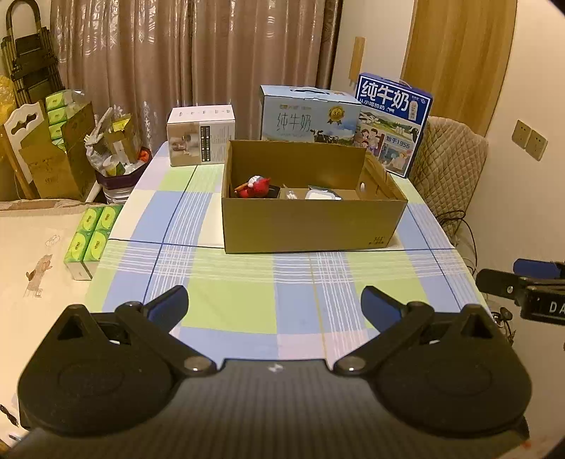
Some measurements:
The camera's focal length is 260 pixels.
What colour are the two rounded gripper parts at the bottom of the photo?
Black
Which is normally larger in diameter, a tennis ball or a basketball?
A basketball is normally larger in diameter than a tennis ball.
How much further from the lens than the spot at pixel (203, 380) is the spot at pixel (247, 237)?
40.0cm
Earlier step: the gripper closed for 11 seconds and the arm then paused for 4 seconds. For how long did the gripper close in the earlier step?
The gripper closed for 11 seconds.
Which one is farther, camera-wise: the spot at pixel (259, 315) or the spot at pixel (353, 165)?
the spot at pixel (353, 165)
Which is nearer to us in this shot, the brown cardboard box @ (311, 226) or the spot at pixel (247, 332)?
the spot at pixel (247, 332)
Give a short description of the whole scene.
A robot gripper faces a table with a checked pastel cloth, where an open cardboard box holds a few small items. Other printed cartons stand behind it, with curtains in the background. More boxes and bags are gathered to the left of the table.
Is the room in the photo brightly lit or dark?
The room is brightly lit.
